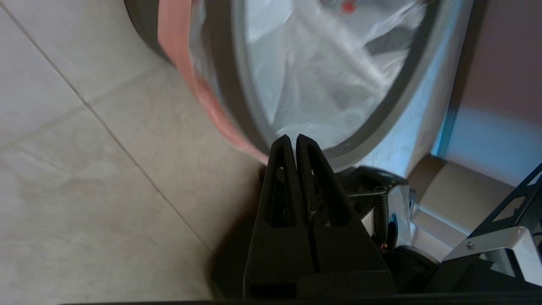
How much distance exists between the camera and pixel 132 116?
394 millimetres

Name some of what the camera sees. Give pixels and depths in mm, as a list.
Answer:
- bin (236, 85): 147 mm

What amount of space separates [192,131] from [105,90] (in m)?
0.144

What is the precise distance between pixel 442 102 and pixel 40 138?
4.510 feet

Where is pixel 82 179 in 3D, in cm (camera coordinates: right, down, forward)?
(-26.9, 3.6, 38.9)

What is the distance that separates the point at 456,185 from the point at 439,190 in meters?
0.079

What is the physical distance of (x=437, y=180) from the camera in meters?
1.407

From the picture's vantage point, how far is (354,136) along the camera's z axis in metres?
0.268

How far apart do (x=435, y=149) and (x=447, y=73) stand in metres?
0.494

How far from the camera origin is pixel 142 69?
1.235 ft

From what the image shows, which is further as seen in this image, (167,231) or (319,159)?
(167,231)

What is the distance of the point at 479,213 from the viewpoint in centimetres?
126.2

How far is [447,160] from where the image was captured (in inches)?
56.44

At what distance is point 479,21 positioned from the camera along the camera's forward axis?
3.180 feet

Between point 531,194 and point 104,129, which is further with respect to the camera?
point 531,194

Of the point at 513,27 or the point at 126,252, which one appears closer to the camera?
the point at 126,252

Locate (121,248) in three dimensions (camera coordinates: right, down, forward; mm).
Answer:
(-260, 163, 476)

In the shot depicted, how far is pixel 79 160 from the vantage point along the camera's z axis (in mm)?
376
